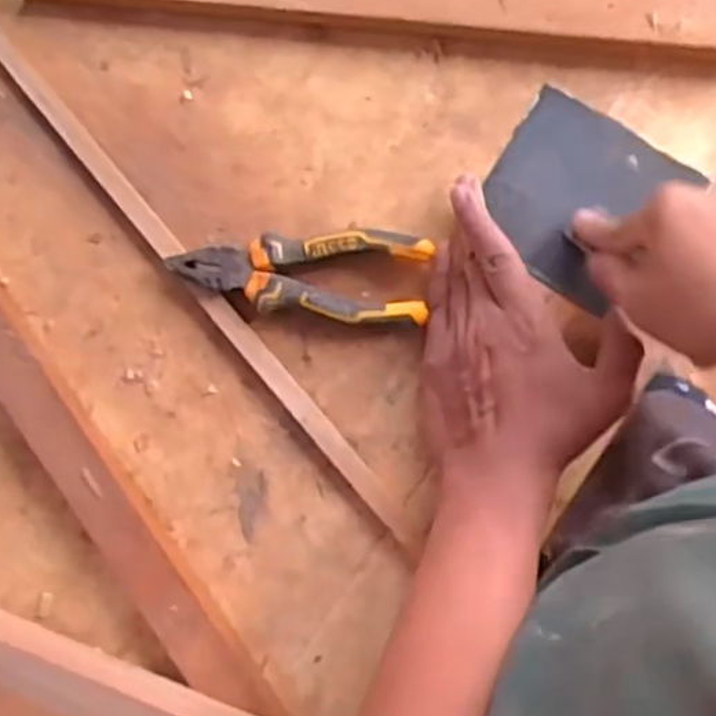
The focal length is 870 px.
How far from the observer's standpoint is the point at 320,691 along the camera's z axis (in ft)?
1.689

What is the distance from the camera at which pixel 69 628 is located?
530 mm

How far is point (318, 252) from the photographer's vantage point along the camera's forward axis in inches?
20.34

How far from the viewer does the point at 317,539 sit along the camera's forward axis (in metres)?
0.523

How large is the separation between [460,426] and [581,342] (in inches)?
3.62

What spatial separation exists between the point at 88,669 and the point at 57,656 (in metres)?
0.022

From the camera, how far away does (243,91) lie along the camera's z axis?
545mm

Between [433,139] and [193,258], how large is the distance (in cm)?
16.2

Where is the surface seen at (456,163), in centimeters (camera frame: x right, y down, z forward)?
(6.0, -11.8, 52.8)

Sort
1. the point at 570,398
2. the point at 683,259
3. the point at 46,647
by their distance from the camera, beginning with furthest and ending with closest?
the point at 46,647
the point at 570,398
the point at 683,259

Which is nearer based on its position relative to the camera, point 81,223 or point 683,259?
point 683,259

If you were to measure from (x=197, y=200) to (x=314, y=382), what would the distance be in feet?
0.444

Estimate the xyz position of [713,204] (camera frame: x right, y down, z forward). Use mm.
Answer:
(167, -72, 406)

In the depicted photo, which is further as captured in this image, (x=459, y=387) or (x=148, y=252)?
(x=148, y=252)

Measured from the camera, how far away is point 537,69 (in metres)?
0.523

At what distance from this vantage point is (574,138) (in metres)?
0.515

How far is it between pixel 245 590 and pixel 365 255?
8.38 inches

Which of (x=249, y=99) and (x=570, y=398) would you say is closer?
(x=570, y=398)

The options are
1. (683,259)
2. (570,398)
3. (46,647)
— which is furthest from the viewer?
(46,647)

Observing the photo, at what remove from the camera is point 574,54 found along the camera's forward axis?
522 millimetres

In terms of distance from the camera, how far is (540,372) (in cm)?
46.6

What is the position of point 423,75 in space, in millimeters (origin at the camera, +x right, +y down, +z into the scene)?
(40, -172, 533)

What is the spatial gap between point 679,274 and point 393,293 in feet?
0.575
